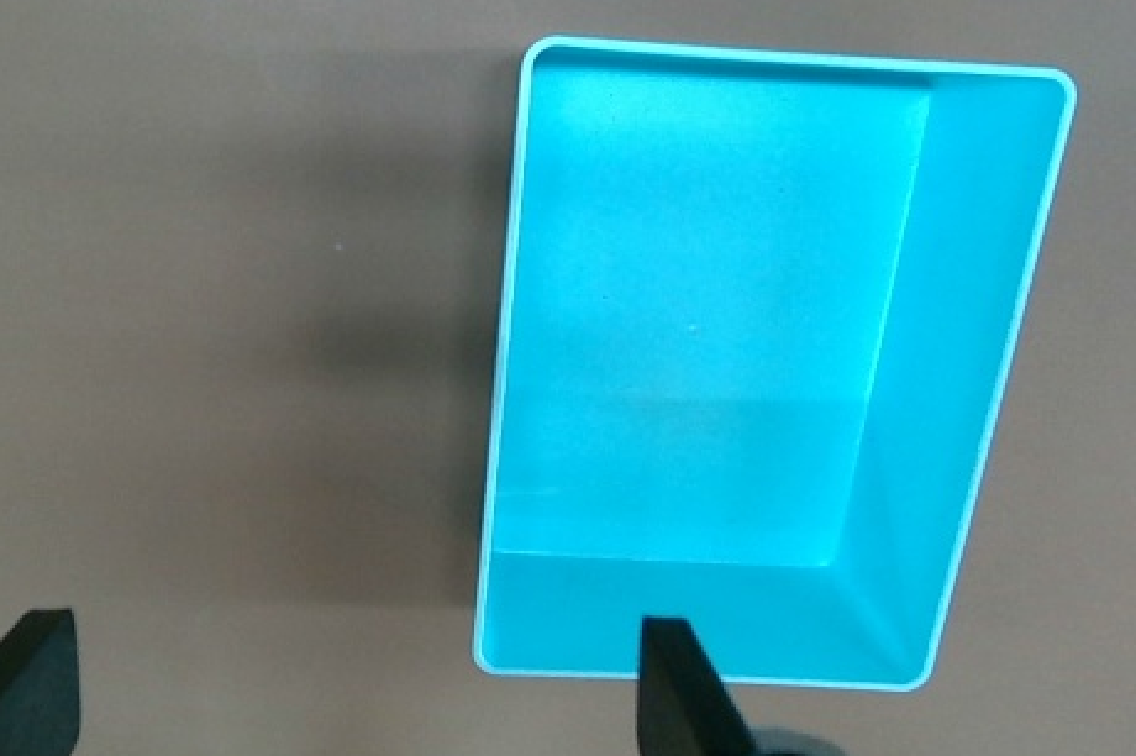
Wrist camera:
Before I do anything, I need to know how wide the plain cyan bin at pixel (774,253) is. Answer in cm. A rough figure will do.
25 cm.
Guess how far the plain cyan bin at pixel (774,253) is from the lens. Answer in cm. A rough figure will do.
53 cm.
